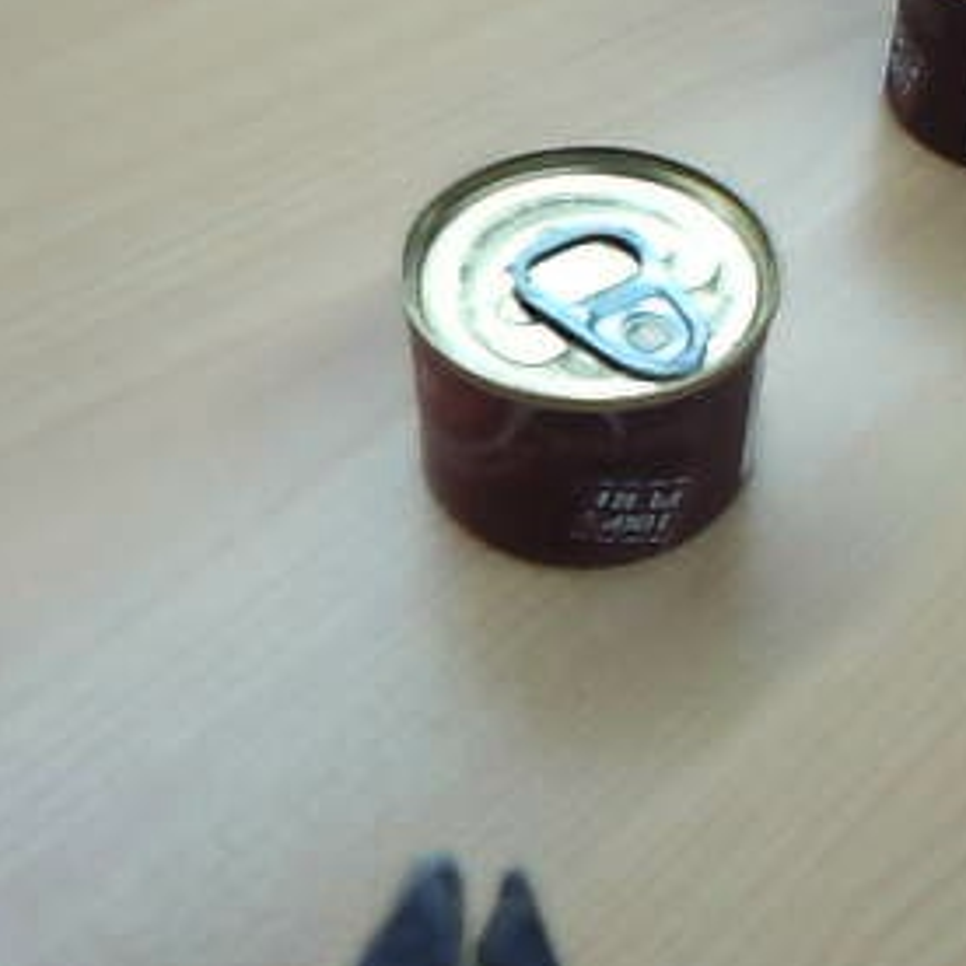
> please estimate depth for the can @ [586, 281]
22.8 centimeters
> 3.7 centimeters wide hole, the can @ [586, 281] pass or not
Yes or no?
No
